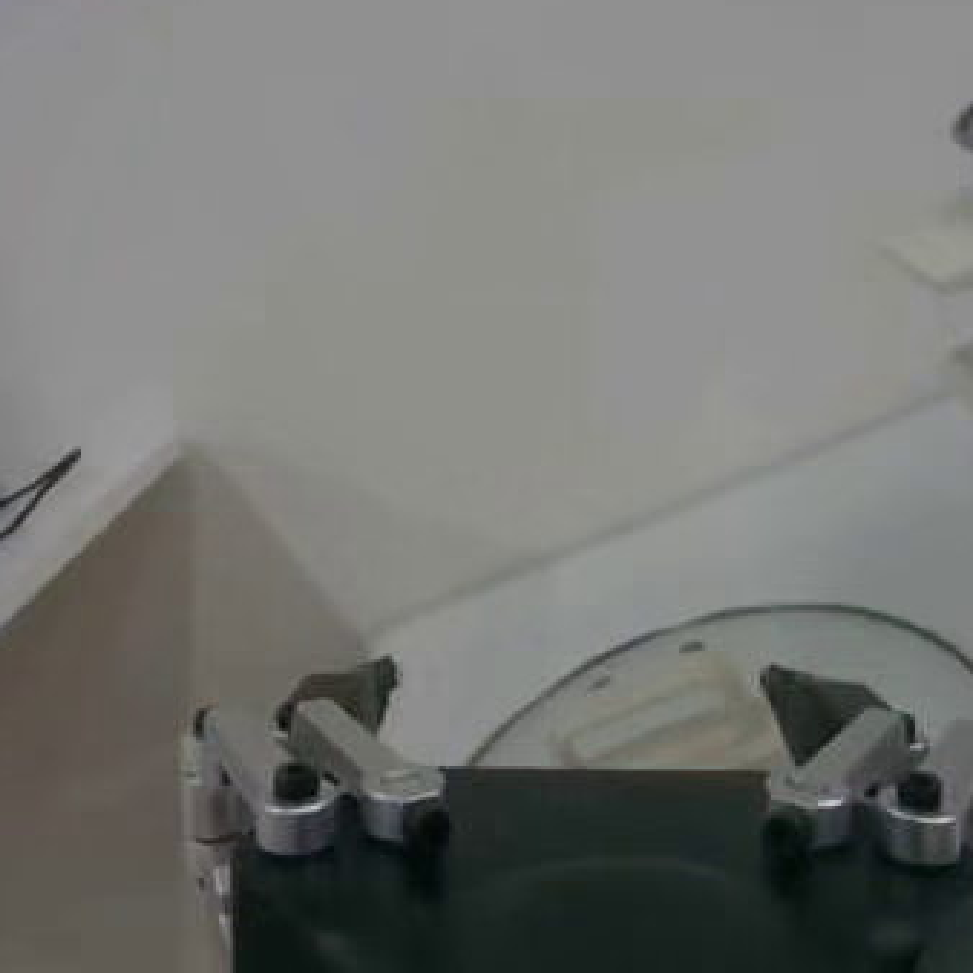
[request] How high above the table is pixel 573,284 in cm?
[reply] Its height is 17.6 centimeters.
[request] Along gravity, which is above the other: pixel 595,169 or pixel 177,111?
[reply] It's pixel 177,111.
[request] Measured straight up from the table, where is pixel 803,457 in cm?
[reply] It's 0.0 centimeters up.
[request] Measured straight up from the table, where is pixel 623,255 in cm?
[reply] It's 18.0 centimeters up.
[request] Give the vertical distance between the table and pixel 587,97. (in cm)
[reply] Its height is 28.2 centimeters.
